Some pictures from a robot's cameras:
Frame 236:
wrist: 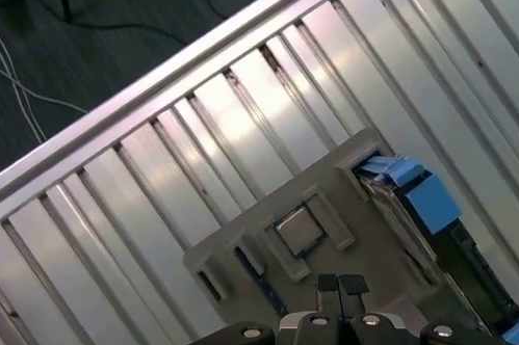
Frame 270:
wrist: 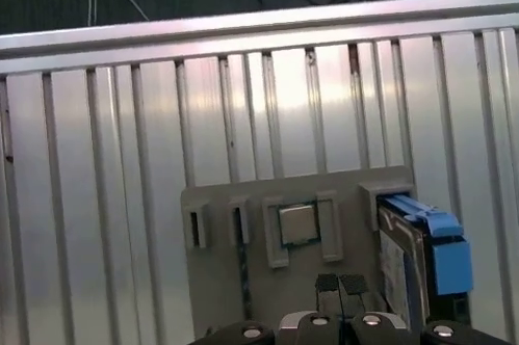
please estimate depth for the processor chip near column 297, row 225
approx. 35.8 centimeters
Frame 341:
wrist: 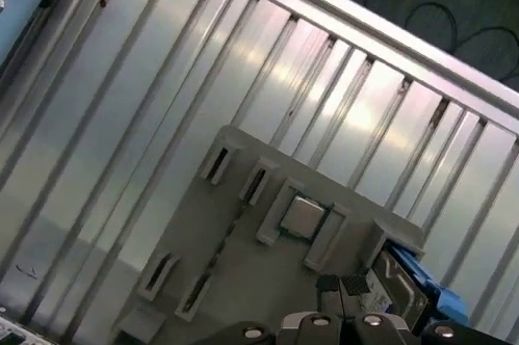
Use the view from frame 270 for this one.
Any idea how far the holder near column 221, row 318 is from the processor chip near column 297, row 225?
approx. 10.6 centimeters
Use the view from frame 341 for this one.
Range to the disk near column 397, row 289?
approx. 26.3 centimeters
